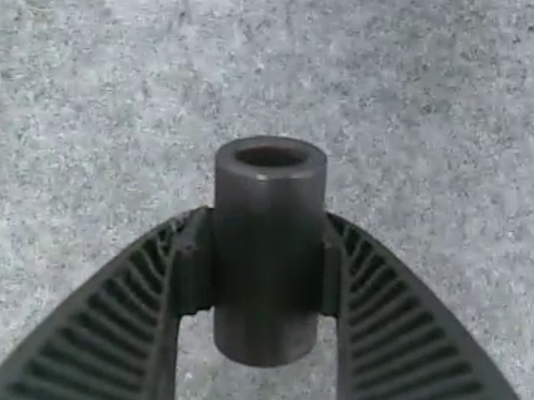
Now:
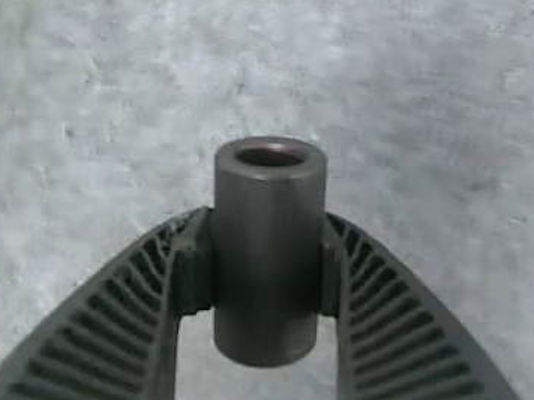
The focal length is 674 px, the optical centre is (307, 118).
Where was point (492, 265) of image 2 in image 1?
[443, 190]
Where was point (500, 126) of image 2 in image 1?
[455, 46]
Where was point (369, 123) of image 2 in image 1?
[319, 49]
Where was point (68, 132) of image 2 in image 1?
[3, 75]
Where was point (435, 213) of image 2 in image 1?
[387, 140]
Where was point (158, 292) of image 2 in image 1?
on the gripper
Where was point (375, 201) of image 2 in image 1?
[326, 131]
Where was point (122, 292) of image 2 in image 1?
on the gripper
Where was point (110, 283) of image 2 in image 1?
on the gripper
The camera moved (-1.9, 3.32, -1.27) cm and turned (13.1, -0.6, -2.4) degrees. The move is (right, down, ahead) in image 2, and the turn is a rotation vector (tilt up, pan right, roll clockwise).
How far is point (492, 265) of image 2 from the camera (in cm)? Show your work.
Same point in image 1: (443, 190)
Lens distortion: small
Corrected for the turn = (443, 190) rotated by (-13.1, 0.6, 2.4) degrees = (451, 359)
Disparity in y = 359 - 265 = 94 px
Pixels from centre = 359 - 118 = 241 px
Depth = (focal length * move down - pixels from centre * move ahead) / disparity = (674 * 3.32 - 241 * (-1.27)) / 94 = (2237.68 - (-306.07)) / 94 = 2543.75 / 94 = 27.1 cm
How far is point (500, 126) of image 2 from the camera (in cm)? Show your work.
Same point in image 1: (455, 46)
Lens distortion: small
Corrected for the turn = (455, 46) rotated by (-13.1, 0.6, 2.4) degrees = (463, 207)
Disparity in y = 207 - 126 = 81 px
Pixels from centre = 207 - 118 = 89 px
Depth = (focal length * move down - pixels from centre * move ahead) / disparity = (674 * 3.32 - 89 * (-1.27)) / 81 = (2237.68 - (-113.03)) / 81 = 2350.71 / 81 = 29.0 cm
